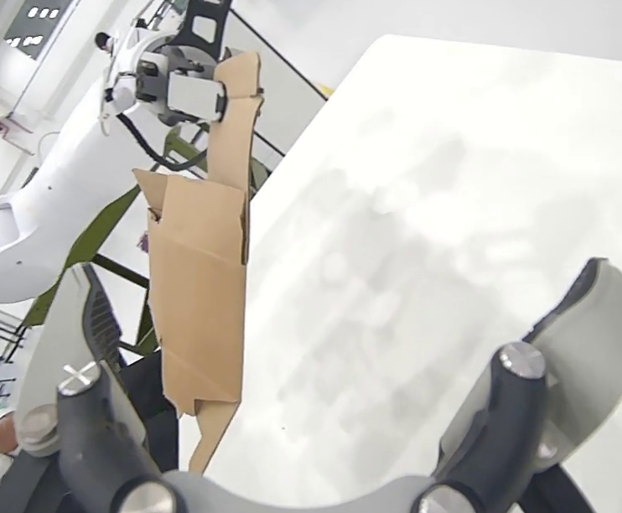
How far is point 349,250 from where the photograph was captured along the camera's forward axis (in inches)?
16.60

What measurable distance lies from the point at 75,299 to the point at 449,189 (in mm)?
315

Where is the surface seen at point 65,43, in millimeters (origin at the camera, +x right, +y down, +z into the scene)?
(-3415, -2959, 5278)

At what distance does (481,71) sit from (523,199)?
7.08 inches

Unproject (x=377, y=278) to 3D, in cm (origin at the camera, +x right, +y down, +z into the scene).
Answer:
(6.1, 2.0, 37.1)

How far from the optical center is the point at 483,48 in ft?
1.323

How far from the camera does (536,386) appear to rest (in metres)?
0.071

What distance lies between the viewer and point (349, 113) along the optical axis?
559 mm

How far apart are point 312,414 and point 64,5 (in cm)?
719.1

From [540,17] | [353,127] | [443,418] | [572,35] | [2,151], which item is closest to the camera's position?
[443,418]

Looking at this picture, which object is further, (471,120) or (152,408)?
(152,408)

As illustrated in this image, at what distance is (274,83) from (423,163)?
4.197ft

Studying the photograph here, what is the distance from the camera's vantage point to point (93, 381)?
82 mm

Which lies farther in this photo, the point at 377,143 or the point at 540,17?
the point at 540,17

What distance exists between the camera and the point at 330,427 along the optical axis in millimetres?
335

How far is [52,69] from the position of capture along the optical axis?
533.9 cm

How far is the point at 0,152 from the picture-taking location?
17.394ft

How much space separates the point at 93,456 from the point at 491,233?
28.9cm

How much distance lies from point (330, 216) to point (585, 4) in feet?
4.240

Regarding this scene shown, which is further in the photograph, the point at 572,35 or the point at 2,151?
the point at 2,151

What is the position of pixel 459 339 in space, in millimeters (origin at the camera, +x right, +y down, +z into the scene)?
(103, 58, 276)

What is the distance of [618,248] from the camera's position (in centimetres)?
21.9

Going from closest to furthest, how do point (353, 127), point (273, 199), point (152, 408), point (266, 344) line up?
point (266, 344)
point (353, 127)
point (273, 199)
point (152, 408)
